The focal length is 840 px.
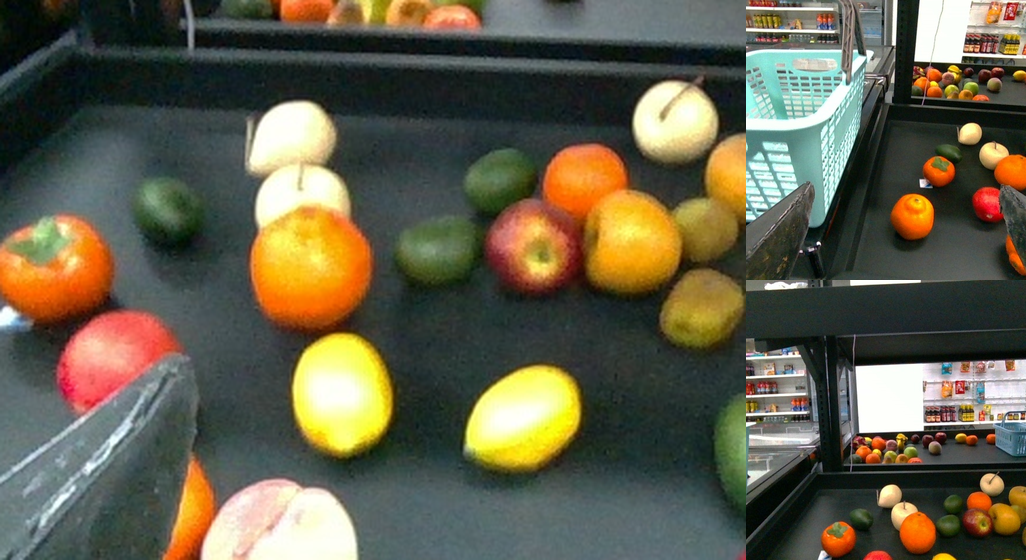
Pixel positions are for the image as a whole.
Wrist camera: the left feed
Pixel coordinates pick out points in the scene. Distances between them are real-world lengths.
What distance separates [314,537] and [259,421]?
0.167 meters

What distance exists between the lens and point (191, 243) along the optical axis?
32.66 inches

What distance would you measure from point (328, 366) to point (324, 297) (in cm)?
9.1

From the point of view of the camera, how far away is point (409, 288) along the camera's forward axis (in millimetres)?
745

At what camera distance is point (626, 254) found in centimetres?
69.0

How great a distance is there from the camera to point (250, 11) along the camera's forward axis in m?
1.351

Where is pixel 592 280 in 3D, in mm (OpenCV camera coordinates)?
(190, 0, 714)

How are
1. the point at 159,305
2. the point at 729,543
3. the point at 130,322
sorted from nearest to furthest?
the point at 729,543
the point at 130,322
the point at 159,305

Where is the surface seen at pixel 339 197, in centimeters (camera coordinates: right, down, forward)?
(-3.0, -7.8, 79.7)

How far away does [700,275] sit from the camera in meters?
0.677

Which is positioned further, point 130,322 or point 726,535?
point 130,322

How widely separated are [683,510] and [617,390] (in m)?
0.113

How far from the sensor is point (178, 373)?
103 millimetres

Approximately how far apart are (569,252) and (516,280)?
0.052 meters

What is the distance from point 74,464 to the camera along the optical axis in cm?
8.4

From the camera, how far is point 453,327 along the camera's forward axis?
2.301 ft

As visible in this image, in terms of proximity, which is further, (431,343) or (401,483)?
(431,343)
